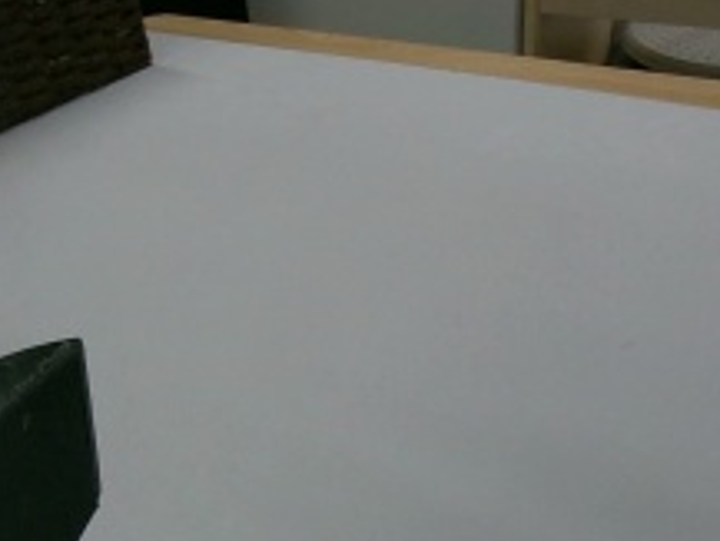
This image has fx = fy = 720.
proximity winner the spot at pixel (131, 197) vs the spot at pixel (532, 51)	the spot at pixel (131, 197)
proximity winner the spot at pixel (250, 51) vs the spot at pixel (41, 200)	the spot at pixel (41, 200)
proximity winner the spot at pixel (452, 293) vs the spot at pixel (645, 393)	the spot at pixel (645, 393)
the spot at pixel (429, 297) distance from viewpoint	300 mm
